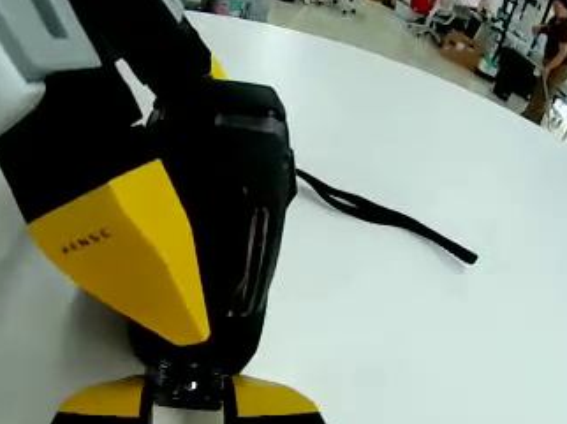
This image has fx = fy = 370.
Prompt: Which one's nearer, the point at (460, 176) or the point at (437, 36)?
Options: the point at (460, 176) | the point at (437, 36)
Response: the point at (460, 176)

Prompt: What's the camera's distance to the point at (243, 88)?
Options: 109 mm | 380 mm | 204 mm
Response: 109 mm

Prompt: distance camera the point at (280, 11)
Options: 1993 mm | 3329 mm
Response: 3329 mm

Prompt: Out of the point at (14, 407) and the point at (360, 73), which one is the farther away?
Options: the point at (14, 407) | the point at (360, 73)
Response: the point at (360, 73)

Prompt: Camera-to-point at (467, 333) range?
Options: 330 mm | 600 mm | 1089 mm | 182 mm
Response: 182 mm

